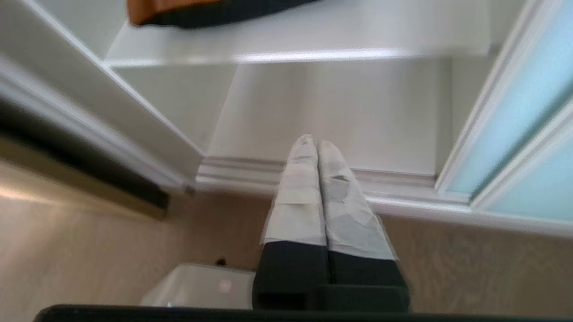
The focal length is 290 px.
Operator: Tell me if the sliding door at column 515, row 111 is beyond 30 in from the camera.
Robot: no
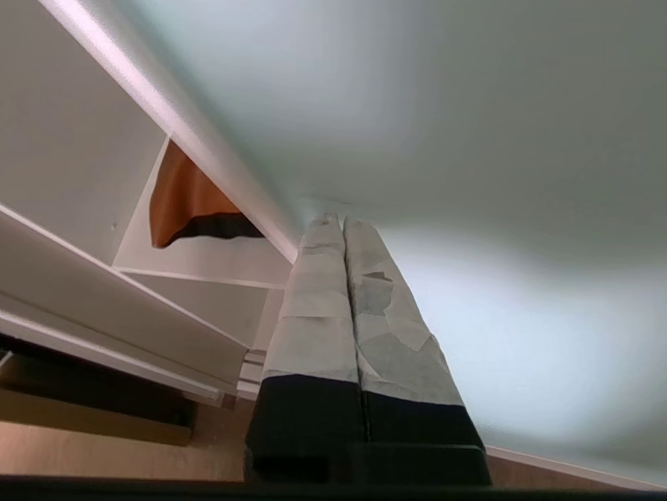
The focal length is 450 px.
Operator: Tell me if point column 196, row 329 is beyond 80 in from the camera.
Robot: no
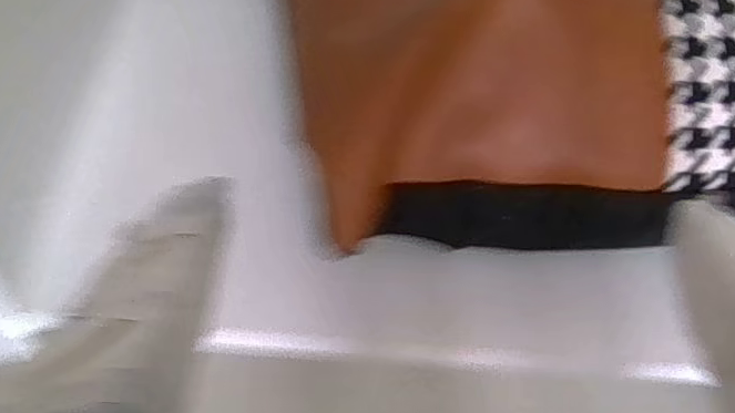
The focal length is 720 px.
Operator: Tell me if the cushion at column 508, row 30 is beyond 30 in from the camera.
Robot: no
